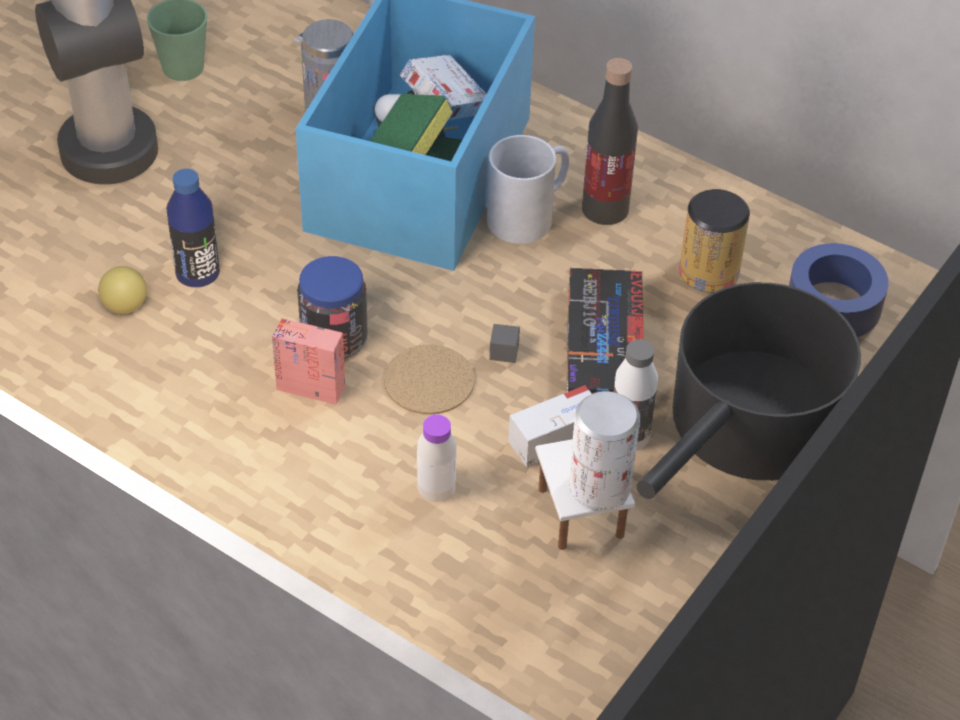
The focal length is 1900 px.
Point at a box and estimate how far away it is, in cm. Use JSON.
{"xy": [601, 325], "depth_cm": 221.5}
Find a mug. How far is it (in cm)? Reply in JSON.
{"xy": [523, 187], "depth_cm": 228.4}
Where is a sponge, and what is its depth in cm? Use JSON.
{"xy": [413, 122], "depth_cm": 230.3}
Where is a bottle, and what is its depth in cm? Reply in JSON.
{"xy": [639, 384], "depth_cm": 205.8}
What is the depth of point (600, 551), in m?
2.045
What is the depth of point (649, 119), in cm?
290.9
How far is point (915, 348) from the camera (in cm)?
214.8
